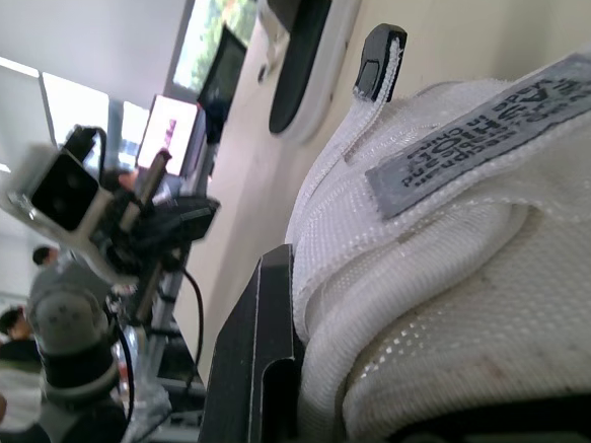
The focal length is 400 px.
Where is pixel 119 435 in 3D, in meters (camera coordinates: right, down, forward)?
(-0.157, 0.190, 0.344)

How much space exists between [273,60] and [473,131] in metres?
0.48

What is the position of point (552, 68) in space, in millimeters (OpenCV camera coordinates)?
(43, -25, 65)

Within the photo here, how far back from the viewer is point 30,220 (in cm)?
21.7

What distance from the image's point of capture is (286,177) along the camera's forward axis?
342mm

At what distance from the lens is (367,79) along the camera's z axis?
0.332 ft

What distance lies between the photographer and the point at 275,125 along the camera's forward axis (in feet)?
1.14

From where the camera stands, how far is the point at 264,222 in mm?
362

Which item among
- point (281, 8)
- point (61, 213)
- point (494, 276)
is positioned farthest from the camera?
point (281, 8)

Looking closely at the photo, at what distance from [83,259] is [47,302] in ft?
0.27

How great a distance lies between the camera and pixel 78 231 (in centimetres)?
23.8

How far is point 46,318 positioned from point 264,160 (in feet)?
0.79

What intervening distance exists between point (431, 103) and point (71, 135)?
0.24m

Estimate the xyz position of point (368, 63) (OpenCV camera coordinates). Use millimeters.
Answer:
(19, -41, 104)

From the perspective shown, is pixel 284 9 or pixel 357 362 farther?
pixel 284 9

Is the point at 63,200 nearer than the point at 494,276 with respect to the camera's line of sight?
No

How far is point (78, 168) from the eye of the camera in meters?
0.24

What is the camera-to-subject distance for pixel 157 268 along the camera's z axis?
9.86 inches

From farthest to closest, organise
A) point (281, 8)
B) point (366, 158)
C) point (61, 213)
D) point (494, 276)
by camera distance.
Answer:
point (281, 8)
point (61, 213)
point (366, 158)
point (494, 276)

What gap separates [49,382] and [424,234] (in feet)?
1.22

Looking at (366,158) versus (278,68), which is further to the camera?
(278,68)

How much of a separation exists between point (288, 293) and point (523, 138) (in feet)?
0.14

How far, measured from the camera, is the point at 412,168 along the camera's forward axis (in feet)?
0.20
